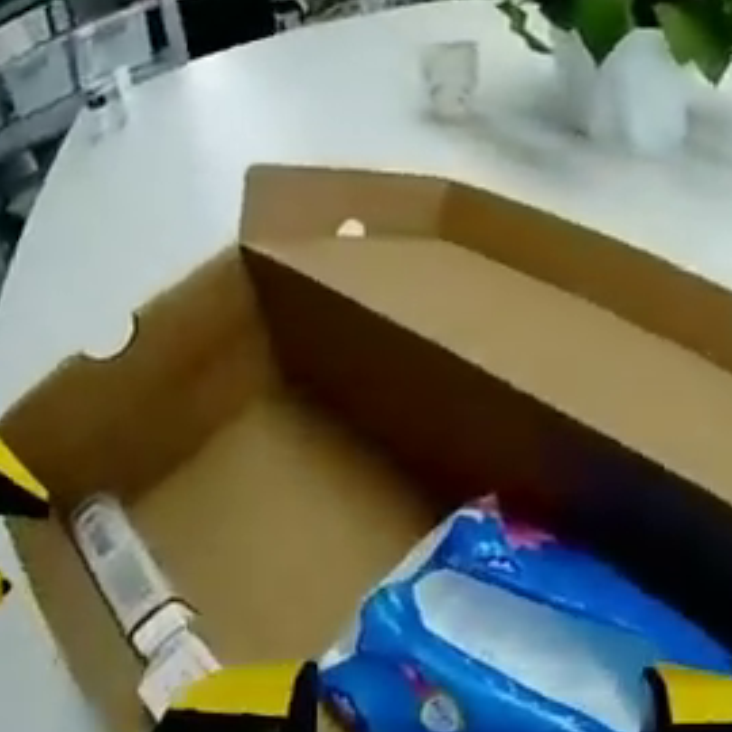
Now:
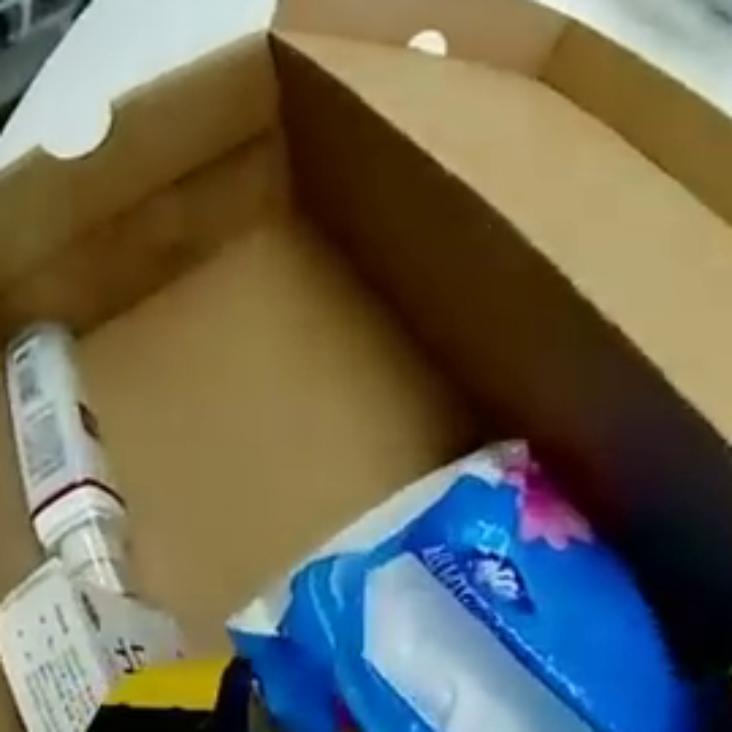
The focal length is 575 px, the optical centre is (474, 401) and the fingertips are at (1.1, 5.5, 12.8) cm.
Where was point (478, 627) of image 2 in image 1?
[501, 593]
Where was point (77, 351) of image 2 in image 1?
[130, 510]
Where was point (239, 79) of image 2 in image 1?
[224, 282]
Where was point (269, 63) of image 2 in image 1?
[244, 267]
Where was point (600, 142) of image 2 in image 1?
[493, 273]
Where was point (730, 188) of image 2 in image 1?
[599, 281]
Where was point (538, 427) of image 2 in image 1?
[503, 482]
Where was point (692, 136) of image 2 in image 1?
[561, 250]
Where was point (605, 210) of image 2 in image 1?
[506, 326]
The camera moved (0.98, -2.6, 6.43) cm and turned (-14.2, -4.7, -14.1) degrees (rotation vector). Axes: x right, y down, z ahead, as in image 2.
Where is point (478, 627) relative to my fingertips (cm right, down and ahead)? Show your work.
Match in image 1: (501, 593)
Lens distortion: small
Corrected for the turn = (501, 593) rotated by (14.2, 4.7, 14.1) degrees = (517, 452)
Parallax in y = 452 - 627 = -175 px
Pixels from centre = 452 - 401 = 51 px
Depth = (focal length * move down - pixels from centre * move ahead) / parallax = (575 * (-2.6) - 51 * 6.43) / (-175) = (-1495 - 327.93) / (-175) = -1822.93 / (-175) = 10.4 cm
Right of the camera ≈ 0.1 cm
Down from the camera ≈ 4.4 cm
From the fingertips = (right, down, depth) - fingertips = (0.1, 4.4, 10.4) - (1.1, 5.5, 12.8) = (-1.0, -1.1, -2.4) cm
Between the fingers? maybe
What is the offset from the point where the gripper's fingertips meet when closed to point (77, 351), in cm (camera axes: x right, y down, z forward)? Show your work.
Match in image 1: (130, 510)
Lens distortion: too large to triangulate
Estimated depth ≈ 19.0 cm
Right of the camera ≈ -15.9 cm
Down from the camera ≈ -2.0 cm
From the fingertips = (right, down, depth) - fingertips = (-15.9, -2.0, 19.0) - (1.1, 5.5, 12.8) = (-17.0, -7.5, 6.2) cm
Between the fingers? no
